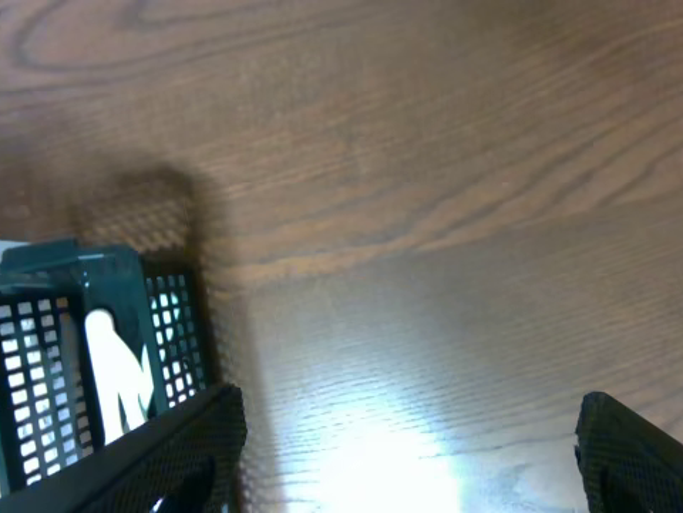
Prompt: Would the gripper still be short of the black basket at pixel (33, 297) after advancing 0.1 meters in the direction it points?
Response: yes

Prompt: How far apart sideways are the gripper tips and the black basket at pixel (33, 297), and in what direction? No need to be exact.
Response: Should be 0.29 meters to the left.

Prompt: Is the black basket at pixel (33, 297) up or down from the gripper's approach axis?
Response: It's down in the gripper's frame.

